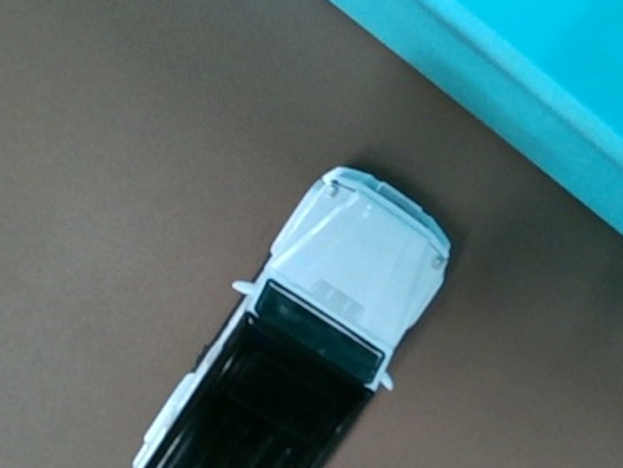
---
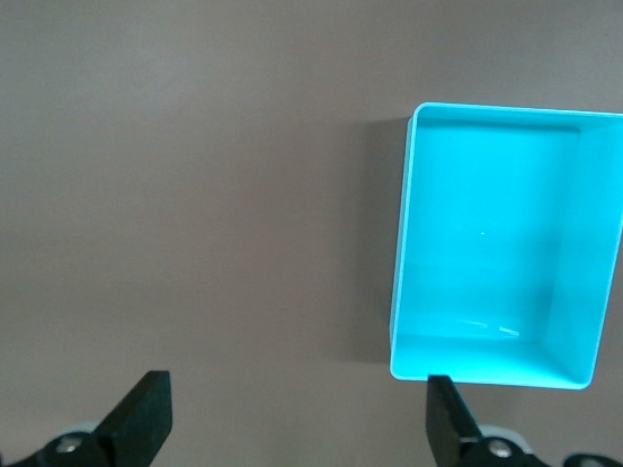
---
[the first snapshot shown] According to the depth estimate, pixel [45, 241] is 23 cm from the camera.
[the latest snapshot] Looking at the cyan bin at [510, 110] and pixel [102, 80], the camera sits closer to the cyan bin at [510, 110].
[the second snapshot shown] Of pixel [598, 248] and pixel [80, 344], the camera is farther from pixel [80, 344].
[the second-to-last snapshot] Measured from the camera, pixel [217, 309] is 23 cm away.
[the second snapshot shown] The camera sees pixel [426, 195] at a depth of 57 cm.
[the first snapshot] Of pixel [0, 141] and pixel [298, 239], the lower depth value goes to pixel [298, 239].
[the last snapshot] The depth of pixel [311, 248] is 59 cm.
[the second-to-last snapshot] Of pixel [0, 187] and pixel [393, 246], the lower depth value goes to pixel [393, 246].
